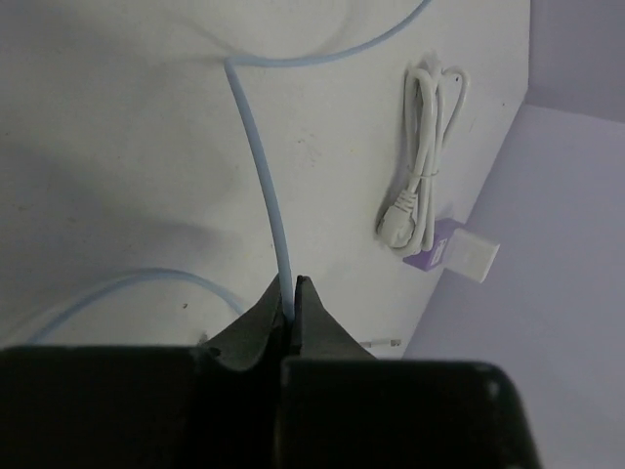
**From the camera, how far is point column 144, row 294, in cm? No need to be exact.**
Estimated at 17 centimeters.

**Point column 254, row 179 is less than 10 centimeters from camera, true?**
No

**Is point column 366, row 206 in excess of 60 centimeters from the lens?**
No

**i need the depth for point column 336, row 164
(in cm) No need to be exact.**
The camera is 26 centimeters from point column 336, row 164.

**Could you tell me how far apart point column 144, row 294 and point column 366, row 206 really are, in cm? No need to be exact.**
Approximately 20 centimeters.

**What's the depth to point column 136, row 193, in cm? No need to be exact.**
The depth is 15 centimeters.

